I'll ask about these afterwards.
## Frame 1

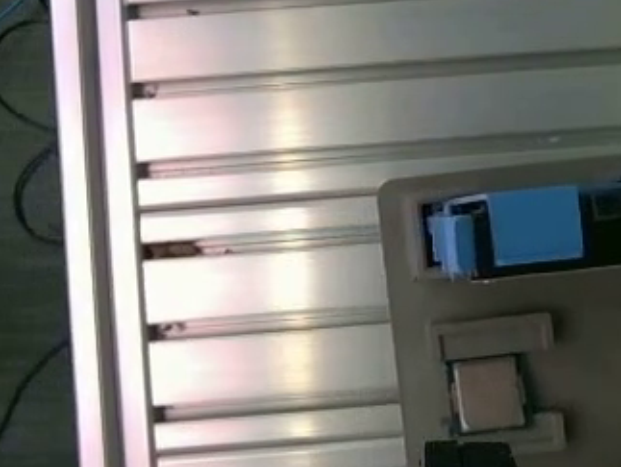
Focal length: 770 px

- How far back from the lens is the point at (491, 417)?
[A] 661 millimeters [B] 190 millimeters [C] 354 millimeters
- [C] 354 millimeters
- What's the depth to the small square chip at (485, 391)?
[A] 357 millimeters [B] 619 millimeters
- [A] 357 millimeters
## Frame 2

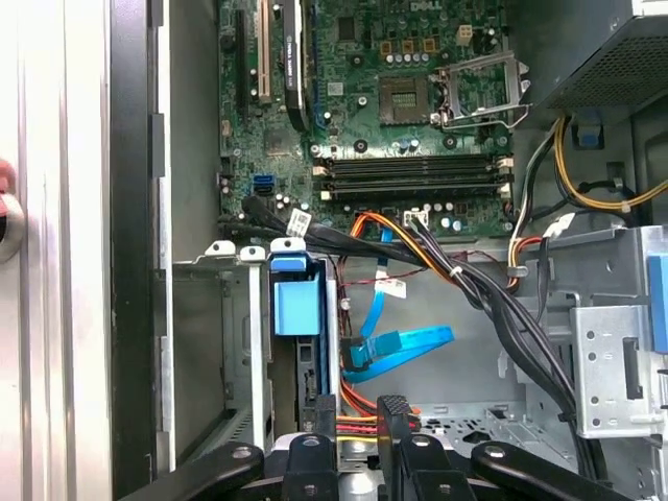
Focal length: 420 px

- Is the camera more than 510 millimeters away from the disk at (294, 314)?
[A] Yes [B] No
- [B] No
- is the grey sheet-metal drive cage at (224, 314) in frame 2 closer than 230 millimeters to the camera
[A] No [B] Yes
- [A] No
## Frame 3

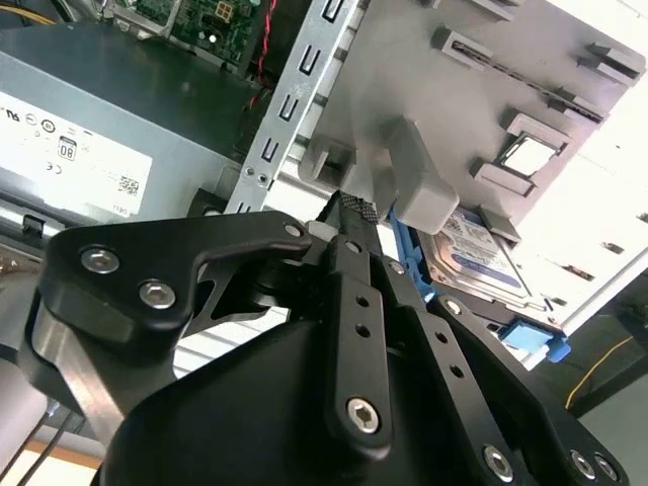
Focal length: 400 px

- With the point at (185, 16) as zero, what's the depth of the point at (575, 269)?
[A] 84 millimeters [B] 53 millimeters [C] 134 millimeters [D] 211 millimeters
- [C] 134 millimeters
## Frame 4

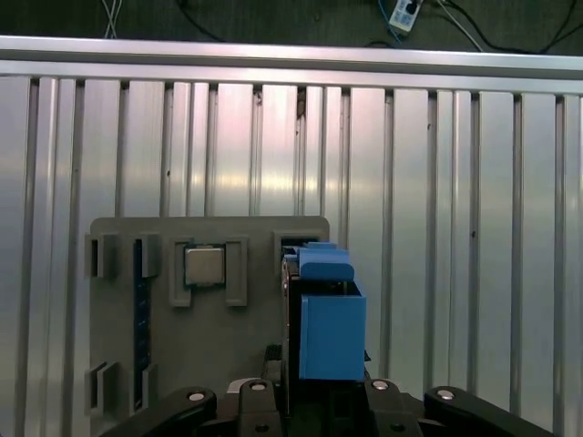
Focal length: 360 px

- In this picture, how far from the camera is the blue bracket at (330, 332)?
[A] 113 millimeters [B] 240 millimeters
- [A] 113 millimeters
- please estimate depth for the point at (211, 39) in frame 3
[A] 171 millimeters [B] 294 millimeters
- [B] 294 millimeters
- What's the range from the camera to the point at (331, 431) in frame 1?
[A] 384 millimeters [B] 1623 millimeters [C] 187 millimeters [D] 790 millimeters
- [A] 384 millimeters
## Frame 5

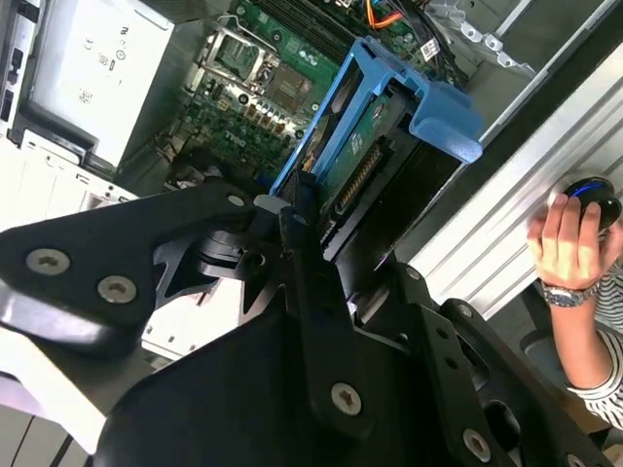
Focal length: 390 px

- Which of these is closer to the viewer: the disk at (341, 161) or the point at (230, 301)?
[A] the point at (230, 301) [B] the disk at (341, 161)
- [B] the disk at (341, 161)
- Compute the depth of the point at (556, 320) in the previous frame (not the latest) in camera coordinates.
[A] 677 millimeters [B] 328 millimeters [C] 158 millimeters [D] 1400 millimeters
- [B] 328 millimeters
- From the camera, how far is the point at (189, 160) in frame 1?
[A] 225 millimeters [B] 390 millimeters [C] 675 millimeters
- [B] 390 millimeters
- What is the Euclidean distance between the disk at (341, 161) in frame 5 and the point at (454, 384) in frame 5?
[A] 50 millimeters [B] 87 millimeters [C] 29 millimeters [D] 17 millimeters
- [B] 87 millimeters
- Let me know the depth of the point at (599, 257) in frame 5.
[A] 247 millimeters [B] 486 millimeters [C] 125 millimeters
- [B] 486 millimeters
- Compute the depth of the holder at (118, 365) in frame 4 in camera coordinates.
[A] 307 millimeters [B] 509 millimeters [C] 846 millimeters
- [A] 307 millimeters
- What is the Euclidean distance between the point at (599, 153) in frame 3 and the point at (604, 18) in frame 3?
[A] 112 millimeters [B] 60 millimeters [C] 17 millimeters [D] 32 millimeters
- [A] 112 millimeters
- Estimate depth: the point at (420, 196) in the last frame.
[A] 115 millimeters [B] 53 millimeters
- [A] 115 millimeters
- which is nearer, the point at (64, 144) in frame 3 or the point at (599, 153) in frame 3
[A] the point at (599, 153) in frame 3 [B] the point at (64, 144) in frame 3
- [B] the point at (64, 144) in frame 3
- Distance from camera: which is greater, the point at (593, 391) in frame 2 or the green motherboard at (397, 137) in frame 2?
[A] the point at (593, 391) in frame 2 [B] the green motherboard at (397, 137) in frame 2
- [B] the green motherboard at (397, 137) in frame 2
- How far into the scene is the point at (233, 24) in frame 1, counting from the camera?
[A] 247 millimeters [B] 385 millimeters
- [B] 385 millimeters
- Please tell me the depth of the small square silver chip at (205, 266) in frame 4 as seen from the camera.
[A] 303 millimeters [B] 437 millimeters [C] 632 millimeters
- [A] 303 millimeters
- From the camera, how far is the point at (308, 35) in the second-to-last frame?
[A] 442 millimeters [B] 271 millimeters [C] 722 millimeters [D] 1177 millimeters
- [D] 1177 millimeters
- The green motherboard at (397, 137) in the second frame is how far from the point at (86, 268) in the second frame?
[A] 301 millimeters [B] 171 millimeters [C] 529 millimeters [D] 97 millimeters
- [A] 301 millimeters
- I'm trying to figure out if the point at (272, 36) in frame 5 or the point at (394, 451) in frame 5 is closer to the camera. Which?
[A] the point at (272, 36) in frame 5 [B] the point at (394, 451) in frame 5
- [B] the point at (394, 451) in frame 5
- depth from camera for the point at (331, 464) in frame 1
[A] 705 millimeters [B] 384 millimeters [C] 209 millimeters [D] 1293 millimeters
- [B] 384 millimeters
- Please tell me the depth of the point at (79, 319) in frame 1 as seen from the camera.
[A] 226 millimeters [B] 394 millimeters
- [B] 394 millimeters
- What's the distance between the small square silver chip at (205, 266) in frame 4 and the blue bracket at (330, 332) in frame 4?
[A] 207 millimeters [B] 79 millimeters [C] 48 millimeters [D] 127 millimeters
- [A] 207 millimeters
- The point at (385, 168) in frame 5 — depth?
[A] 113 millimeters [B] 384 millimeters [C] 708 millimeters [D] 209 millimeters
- [A] 113 millimeters
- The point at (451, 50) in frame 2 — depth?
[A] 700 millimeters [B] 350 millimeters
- [B] 350 millimeters
